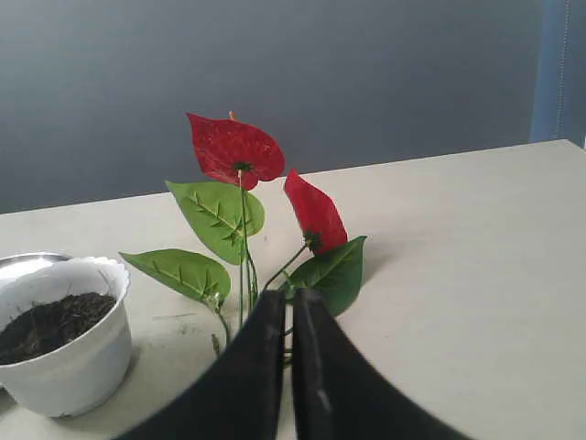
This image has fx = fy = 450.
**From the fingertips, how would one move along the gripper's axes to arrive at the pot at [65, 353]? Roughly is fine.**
left: 0.15 meters, down: 0.13 meters, forward: 0.15 meters

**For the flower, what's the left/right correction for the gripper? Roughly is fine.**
left: 0.05 meters

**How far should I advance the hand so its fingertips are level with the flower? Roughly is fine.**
approximately 0.34 meters

